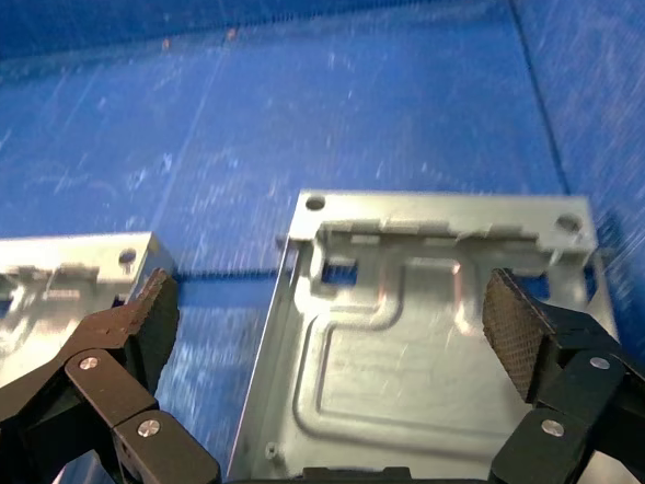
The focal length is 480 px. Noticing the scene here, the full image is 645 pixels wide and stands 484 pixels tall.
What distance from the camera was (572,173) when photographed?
196 mm

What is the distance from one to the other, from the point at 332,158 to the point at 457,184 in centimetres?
6.0

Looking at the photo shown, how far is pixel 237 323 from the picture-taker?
18.5 cm

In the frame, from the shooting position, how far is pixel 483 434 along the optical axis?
14.5cm

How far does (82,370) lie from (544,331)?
0.104m

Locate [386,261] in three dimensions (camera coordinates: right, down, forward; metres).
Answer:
(0.024, 0.007, 0.184)

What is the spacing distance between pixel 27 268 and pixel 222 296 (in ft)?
0.277

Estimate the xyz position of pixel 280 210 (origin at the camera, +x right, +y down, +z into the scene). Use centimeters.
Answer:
(-1.9, -1.4, 21.7)

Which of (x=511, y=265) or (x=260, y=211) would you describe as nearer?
(x=511, y=265)

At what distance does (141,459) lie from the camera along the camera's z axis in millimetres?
72

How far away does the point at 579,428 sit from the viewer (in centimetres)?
8.0

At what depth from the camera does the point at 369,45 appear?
11.28 inches

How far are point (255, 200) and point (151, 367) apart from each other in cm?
11.6

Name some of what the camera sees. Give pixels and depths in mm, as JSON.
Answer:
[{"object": "metal plate", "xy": [422, 347], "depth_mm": 165}]

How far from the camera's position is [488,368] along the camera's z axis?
0.516ft

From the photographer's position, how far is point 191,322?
0.620 feet

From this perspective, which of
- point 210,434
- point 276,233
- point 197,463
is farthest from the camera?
point 276,233

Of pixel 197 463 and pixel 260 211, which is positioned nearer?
pixel 197 463
